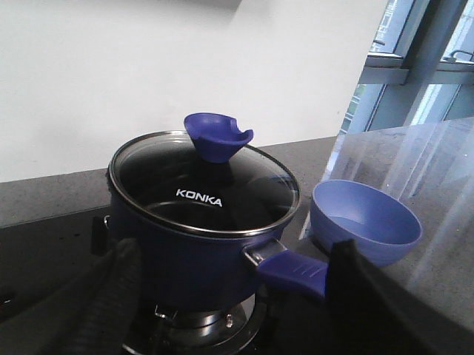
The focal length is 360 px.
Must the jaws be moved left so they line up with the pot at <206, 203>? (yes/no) yes
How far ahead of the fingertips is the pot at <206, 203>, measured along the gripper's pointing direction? 14.8 cm
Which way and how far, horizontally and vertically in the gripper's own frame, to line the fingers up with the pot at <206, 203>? left: 2.1 cm and down: 5.2 cm
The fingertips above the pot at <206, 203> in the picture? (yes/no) no
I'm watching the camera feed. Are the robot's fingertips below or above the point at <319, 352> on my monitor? above
